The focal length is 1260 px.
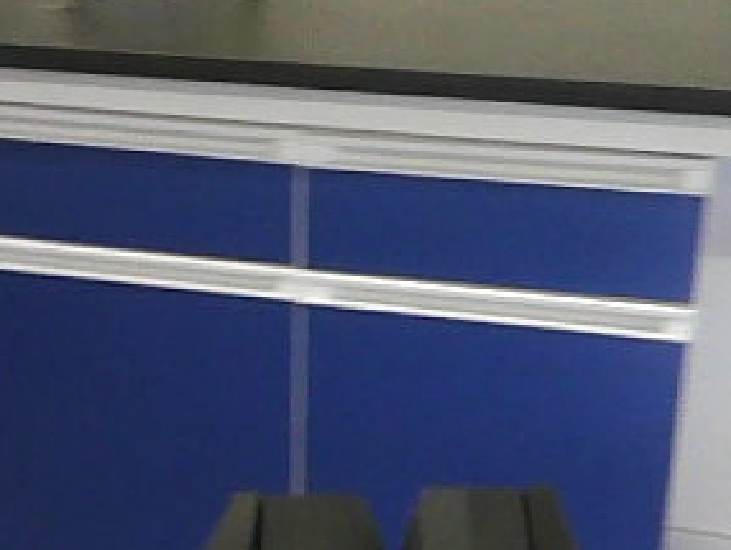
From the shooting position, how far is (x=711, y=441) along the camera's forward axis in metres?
1.610

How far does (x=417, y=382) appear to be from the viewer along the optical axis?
128.0cm

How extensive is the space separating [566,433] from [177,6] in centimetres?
64.7

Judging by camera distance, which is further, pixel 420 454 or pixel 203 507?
pixel 203 507

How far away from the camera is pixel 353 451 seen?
1.328 m

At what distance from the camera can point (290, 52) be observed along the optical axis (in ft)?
3.947

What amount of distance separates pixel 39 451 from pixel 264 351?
0.310 metres

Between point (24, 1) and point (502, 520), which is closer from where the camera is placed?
point (502, 520)

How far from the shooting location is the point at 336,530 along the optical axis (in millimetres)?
109

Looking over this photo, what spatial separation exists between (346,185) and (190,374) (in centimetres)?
28.3

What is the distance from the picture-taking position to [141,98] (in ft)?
4.060

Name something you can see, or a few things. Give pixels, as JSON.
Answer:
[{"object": "benchtop", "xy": [627, 19]}]

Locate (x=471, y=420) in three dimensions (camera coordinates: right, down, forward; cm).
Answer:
(10.8, 14.9, 128.0)

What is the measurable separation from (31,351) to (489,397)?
50.5 cm

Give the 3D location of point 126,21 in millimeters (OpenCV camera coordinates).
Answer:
(-256, -271, 1353)

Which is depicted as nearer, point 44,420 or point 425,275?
point 425,275

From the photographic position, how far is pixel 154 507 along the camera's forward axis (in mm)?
1418

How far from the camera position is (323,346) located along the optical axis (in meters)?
1.294
